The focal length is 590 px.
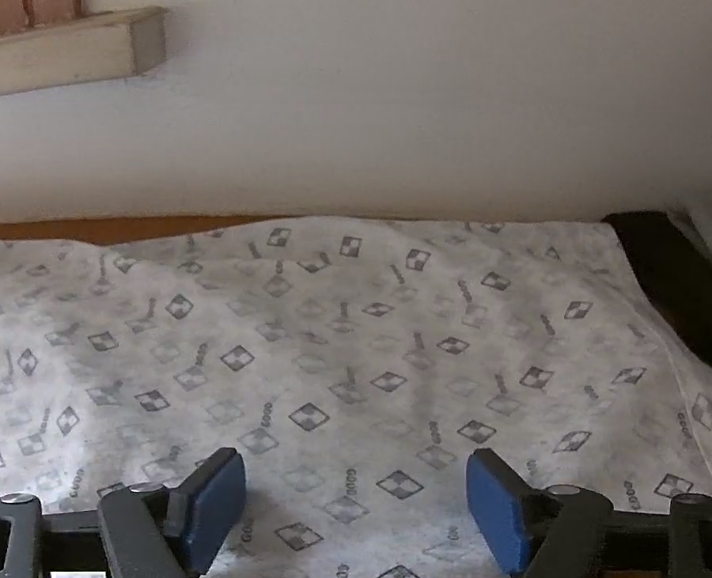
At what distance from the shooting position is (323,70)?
25.1cm

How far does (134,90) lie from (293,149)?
0.08 meters

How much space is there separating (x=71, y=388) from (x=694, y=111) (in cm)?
29.2

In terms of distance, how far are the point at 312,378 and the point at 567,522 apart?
108mm

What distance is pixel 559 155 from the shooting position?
0.27 meters

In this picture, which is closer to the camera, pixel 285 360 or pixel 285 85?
pixel 285 360

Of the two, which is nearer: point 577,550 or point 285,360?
point 577,550

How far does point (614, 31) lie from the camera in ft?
0.77

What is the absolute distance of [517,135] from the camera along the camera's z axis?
0.26 meters

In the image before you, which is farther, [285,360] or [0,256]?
[0,256]

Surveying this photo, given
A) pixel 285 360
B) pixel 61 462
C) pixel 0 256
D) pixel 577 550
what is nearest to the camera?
pixel 577 550

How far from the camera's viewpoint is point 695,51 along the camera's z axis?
234 millimetres

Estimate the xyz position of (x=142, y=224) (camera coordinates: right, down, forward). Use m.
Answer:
(-0.105, -0.033, 0.280)

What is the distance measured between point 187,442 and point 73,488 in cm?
3.3

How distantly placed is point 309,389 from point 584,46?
0.19 meters

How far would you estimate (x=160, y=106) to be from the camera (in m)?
0.26

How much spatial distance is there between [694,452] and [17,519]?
0.15 meters

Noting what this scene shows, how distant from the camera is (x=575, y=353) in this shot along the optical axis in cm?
15.7

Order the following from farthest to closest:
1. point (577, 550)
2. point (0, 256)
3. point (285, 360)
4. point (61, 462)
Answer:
point (0, 256), point (285, 360), point (61, 462), point (577, 550)

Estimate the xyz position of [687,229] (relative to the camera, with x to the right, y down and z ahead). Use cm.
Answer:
(15.3, -2.9, 24.4)

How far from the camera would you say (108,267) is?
227 mm

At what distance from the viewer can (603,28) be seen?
233 millimetres

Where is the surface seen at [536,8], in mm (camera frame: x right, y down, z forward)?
(79, -124, 232)
